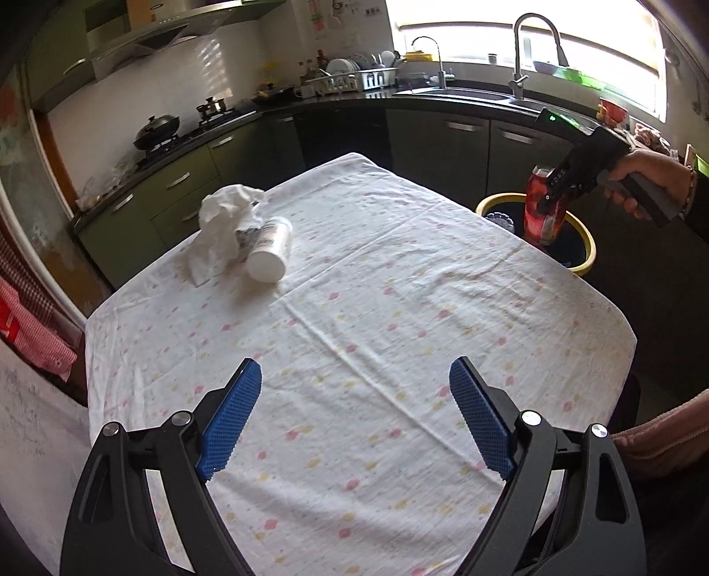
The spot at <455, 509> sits 127mm from the camera.
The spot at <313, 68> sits 1305mm from the camera.
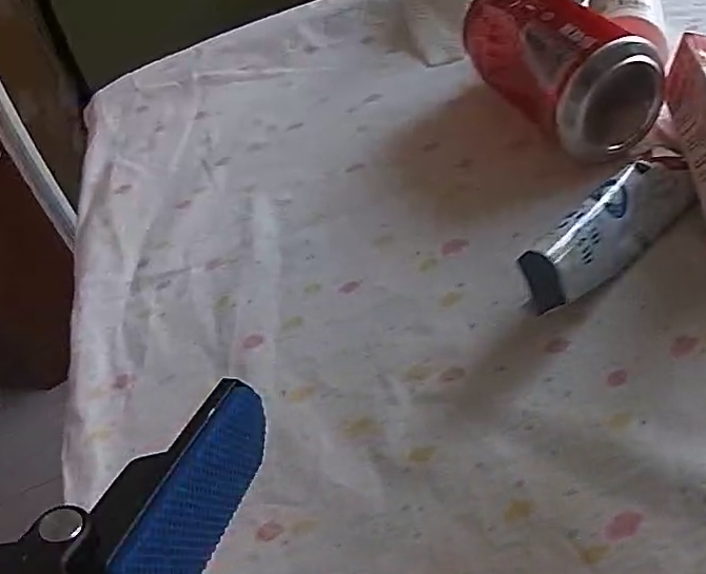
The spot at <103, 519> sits 85mm from the camera.
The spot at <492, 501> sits 203mm from the camera.
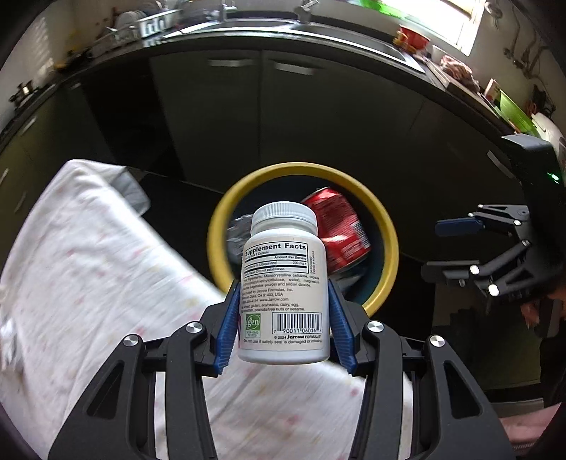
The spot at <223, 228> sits 249mm from the camera.
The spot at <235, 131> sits 638mm from the camera.
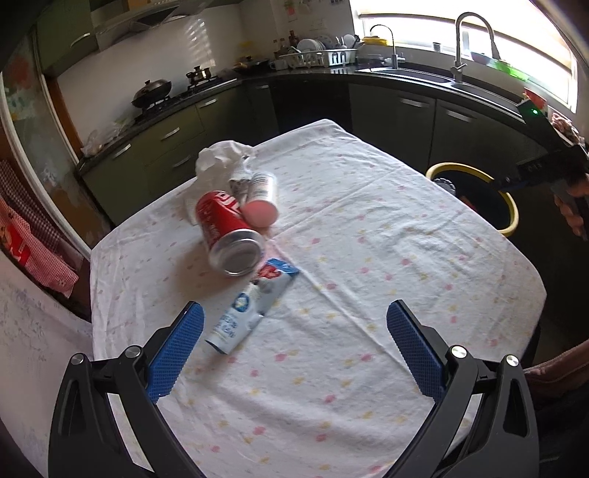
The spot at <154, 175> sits 1234mm from the camera.
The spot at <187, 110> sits 1150mm from the camera.
